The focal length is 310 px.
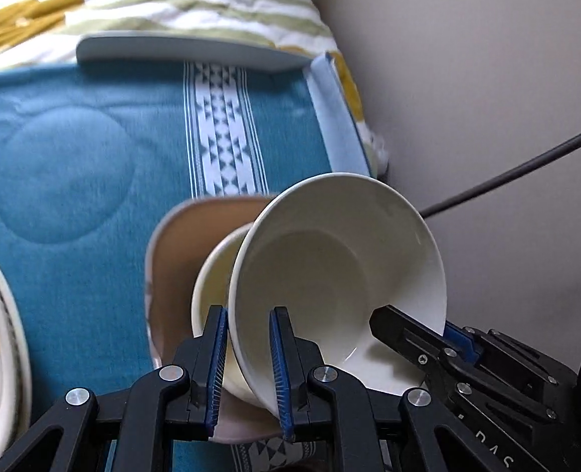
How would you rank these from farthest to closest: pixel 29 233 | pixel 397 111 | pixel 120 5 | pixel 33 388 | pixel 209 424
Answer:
pixel 397 111, pixel 120 5, pixel 29 233, pixel 33 388, pixel 209 424

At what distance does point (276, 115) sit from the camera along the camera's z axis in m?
0.305

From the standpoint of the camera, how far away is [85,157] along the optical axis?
208 mm

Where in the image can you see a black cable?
(550,156)

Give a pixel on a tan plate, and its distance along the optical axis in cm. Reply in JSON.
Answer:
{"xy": [173, 251], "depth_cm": 16.7}

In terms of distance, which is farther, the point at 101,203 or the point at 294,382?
the point at 101,203

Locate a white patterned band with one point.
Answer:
[224,130]

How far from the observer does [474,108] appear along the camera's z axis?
524mm

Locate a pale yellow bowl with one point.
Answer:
[213,275]

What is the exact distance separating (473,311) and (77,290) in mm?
677

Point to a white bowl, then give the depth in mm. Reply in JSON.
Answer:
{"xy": [339, 275], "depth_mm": 168}

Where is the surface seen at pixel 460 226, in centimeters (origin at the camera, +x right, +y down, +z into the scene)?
(36.8, -2.0, 59.6)

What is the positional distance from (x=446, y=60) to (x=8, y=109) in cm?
77.8

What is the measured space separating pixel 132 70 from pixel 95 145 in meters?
0.095

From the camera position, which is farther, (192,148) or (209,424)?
(192,148)

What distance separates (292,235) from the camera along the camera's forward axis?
0.158m

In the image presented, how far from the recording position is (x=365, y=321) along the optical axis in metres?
0.168

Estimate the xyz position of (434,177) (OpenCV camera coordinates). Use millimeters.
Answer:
(333, -133, 649)

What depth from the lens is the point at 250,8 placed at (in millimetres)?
636

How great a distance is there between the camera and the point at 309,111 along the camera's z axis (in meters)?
0.314

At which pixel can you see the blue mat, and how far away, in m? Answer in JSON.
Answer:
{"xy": [88, 170], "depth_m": 0.206}

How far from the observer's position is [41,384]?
0.474 ft

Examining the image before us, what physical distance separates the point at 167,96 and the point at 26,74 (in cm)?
15.7
